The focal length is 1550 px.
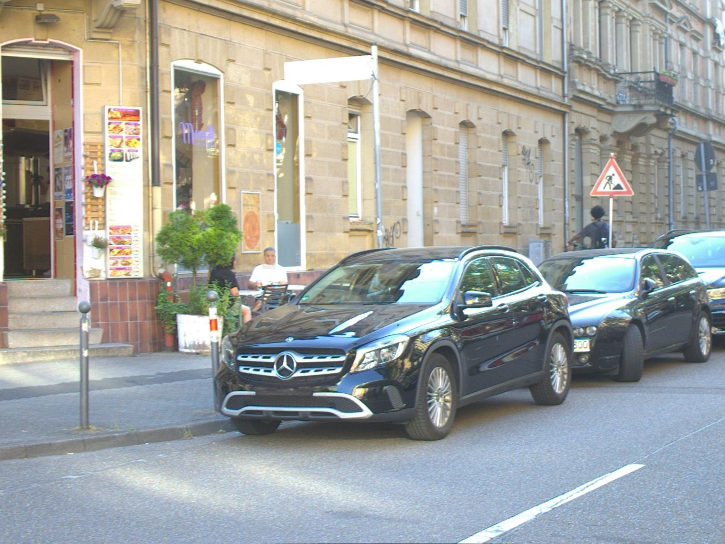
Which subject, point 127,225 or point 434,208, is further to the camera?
point 434,208

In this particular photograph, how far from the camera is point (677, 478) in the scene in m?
10.0

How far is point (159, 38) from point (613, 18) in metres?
24.9

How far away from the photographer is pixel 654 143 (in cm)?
4636

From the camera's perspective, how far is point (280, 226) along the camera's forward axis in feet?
74.7

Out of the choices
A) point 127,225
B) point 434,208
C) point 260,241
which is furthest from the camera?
point 434,208

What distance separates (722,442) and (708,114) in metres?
43.8

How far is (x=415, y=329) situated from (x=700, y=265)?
27.2ft

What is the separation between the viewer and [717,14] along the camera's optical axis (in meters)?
56.2

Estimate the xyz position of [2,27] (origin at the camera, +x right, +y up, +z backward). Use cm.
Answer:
(-424, 286, -1831)

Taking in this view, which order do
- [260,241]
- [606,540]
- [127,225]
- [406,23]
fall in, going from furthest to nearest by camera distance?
[406,23] > [260,241] > [127,225] > [606,540]

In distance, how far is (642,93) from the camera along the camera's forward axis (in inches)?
1755

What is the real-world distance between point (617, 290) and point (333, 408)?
829 cm

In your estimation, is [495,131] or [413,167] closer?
[413,167]

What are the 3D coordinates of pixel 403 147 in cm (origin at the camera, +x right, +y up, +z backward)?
(72, 218, -2743)

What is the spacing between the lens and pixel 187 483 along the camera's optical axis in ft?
34.0

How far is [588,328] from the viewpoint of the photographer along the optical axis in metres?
16.1

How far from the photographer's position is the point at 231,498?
9611 mm

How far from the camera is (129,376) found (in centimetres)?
1688

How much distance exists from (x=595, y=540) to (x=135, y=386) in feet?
29.3

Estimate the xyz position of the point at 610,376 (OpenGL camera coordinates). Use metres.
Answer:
(2.65, -1.10, -16.54)

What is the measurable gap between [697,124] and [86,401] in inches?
1599

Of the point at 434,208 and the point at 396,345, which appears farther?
the point at 434,208
